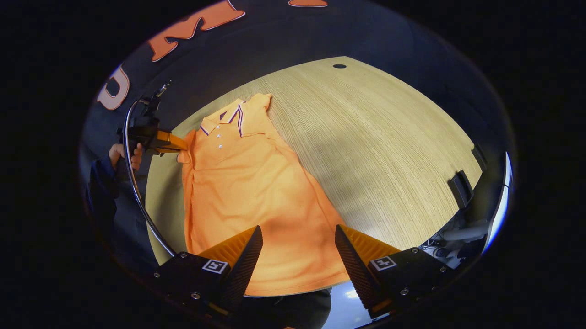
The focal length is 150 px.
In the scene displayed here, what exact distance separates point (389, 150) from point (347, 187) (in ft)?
0.380

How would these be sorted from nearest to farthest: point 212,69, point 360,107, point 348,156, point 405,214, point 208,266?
point 208,266, point 405,214, point 348,156, point 360,107, point 212,69

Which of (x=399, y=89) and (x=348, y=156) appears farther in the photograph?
(x=399, y=89)

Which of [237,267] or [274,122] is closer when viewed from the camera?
[237,267]

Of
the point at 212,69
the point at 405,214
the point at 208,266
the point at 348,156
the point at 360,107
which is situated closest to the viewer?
the point at 208,266

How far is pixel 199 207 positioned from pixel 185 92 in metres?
0.526

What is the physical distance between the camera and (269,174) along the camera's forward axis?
0.256 meters

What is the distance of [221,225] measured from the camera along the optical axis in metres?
0.230

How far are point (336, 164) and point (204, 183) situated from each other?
28.3 centimetres

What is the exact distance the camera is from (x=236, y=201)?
24.8 cm

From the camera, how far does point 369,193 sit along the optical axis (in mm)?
204

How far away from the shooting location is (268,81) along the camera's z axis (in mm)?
460

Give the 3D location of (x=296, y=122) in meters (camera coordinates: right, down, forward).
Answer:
(0.007, -0.114, 0.309)

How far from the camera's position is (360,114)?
279 millimetres

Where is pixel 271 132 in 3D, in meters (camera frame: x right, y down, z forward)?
(-0.048, -0.085, 0.299)

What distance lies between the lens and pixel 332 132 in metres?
0.274

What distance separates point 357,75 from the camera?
36.1 centimetres

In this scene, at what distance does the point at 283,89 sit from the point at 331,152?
0.301m

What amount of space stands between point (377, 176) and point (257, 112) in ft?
1.016

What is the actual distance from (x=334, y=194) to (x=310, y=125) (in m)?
0.170

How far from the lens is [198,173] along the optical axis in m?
0.312

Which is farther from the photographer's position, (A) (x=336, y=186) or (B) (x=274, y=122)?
(B) (x=274, y=122)

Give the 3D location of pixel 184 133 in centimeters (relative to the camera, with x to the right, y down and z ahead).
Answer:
(-44.1, -16.1, 45.5)
